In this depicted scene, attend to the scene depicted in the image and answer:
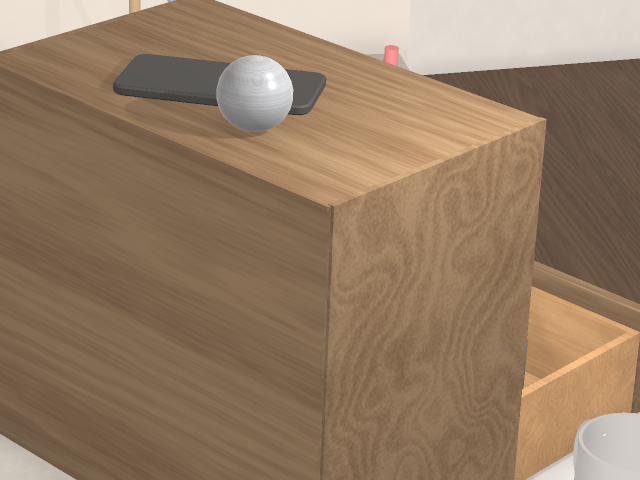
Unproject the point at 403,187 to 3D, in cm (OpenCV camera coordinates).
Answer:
(6.0, -3.8, 147.8)

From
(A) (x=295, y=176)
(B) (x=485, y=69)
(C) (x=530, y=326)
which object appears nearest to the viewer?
(A) (x=295, y=176)

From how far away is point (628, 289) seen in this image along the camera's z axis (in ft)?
12.334

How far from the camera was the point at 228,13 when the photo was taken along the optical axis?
5.836 feet

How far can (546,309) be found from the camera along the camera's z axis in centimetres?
188.3

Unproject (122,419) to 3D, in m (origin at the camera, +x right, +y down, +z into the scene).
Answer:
(-0.160, 0.146, 1.672)

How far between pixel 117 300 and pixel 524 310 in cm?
32.5

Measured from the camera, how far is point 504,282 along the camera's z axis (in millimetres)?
1616

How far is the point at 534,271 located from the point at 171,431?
427mm

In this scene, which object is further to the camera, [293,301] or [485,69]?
[485,69]

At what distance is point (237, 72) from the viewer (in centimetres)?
151.2

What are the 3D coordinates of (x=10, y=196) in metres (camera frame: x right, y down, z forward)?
(-0.254, -0.036, 1.689)

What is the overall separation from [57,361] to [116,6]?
38.56 inches

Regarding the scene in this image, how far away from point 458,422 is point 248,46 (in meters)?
0.357

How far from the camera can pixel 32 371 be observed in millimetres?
1743

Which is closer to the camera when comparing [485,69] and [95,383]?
[95,383]

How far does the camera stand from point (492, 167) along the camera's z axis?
155.2 cm

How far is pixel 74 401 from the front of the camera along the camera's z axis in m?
1.712

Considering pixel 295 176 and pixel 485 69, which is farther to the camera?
pixel 485 69

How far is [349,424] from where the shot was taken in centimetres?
152.4

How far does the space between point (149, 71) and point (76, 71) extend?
62 mm

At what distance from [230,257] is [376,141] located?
14.0 centimetres

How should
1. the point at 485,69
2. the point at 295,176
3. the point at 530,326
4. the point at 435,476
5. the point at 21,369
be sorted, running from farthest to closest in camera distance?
1. the point at 485,69
2. the point at 530,326
3. the point at 21,369
4. the point at 435,476
5. the point at 295,176
